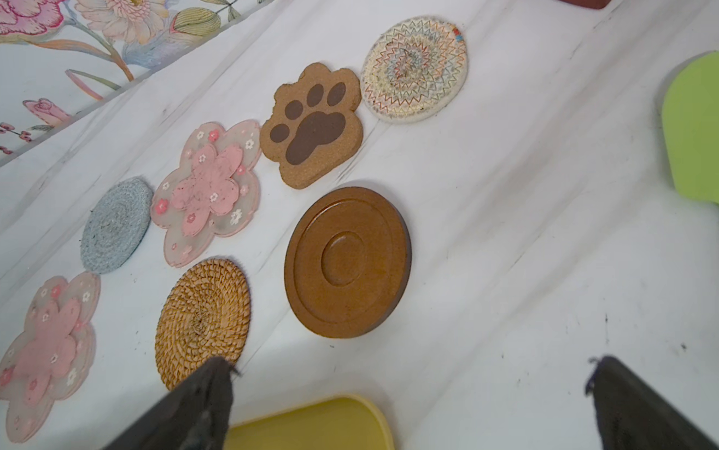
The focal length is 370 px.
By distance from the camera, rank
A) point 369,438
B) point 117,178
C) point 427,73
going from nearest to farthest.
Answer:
point 369,438
point 427,73
point 117,178

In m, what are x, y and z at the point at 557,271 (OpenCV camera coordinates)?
(0.127, 0.028, 0.227)

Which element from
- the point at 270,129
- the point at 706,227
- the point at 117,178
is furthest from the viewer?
the point at 117,178

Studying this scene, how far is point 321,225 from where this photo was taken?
317 millimetres

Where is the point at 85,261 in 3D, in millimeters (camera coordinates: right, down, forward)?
(-312, 34, 481)

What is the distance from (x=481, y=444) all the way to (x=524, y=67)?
24.8 centimetres

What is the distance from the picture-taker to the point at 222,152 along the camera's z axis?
1.363 feet

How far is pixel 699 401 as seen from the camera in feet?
0.596

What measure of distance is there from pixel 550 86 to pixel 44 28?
0.641m

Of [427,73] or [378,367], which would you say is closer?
[378,367]

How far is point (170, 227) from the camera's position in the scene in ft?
1.385

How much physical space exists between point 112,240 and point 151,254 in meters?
0.073

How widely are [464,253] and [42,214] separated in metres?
0.588

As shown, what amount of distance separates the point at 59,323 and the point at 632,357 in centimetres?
55.1

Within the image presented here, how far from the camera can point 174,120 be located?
1.573 feet

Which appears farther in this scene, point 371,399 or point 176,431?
point 371,399

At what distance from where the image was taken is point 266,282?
0.343 metres

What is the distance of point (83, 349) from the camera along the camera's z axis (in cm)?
43.8

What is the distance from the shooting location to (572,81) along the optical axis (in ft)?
0.805

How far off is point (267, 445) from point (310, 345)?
0.221 feet

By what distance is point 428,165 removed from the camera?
11.42 inches

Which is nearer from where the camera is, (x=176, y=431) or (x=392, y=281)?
(x=176, y=431)

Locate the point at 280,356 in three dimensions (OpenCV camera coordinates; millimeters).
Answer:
(-59, 94, 317)
